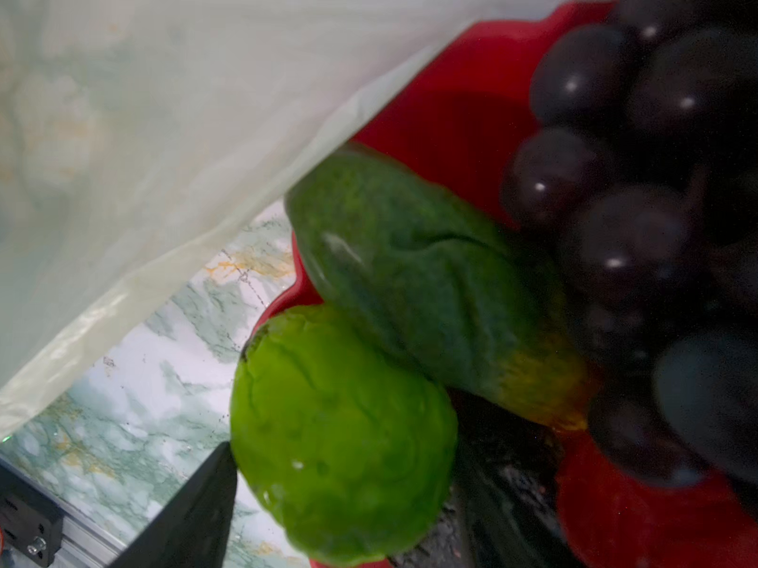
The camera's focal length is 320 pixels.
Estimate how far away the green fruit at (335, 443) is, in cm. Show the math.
True size ~ 6.2 cm
Opposite edges: (236, 371), (436, 516)
Size in pixels = sqrt((436 - 236)**2 + (516 - 371)**2) = 247 px
Distance = focal length * true size / size in pixels = 320 * 6.2 / 247 = 8.0 cm
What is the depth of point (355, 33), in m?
0.125
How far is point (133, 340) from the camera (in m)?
0.200
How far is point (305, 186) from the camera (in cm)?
7.1
